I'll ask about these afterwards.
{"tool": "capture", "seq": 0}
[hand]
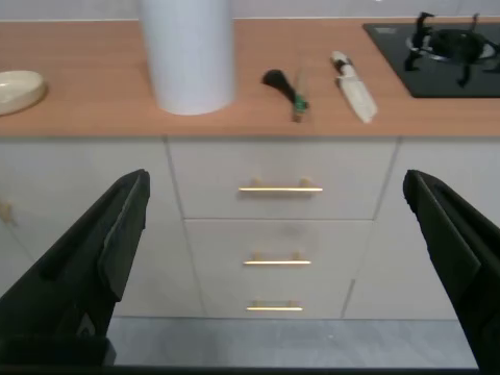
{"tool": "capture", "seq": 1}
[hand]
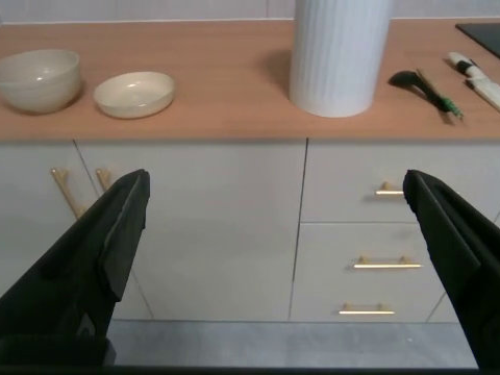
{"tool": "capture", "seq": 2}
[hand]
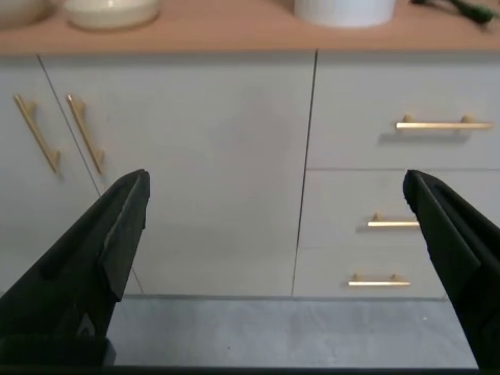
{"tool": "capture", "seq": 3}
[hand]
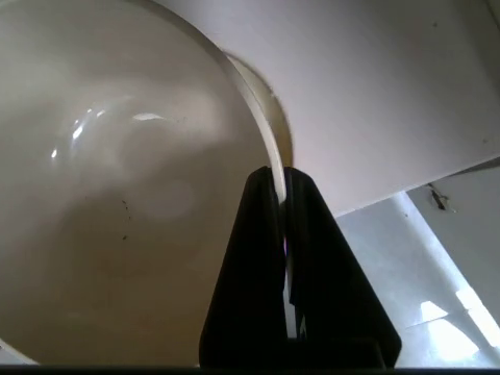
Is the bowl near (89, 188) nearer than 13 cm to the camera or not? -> No.
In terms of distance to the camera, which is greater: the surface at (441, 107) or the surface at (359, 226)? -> The surface at (359, 226).
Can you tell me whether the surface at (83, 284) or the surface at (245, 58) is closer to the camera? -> The surface at (83, 284).
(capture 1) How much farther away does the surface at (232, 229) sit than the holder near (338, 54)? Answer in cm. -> 22.2 cm.
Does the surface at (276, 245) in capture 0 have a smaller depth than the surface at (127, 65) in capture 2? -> No.
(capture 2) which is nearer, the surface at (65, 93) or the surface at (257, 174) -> The surface at (65, 93).
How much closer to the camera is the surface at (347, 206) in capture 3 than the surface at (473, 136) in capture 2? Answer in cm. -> 30.6 cm.
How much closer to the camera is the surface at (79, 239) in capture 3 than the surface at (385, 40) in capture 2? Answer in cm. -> 22.4 cm.
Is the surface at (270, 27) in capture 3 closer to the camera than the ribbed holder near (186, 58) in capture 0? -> Yes.
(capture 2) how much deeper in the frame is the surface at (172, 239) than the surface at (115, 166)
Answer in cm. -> 13.8 cm.
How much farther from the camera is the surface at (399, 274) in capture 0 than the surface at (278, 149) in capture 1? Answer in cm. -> 25.7 cm.
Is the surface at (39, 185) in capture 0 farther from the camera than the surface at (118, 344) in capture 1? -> No.
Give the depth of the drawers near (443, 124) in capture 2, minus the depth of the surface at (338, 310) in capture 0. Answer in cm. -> -43.0 cm.
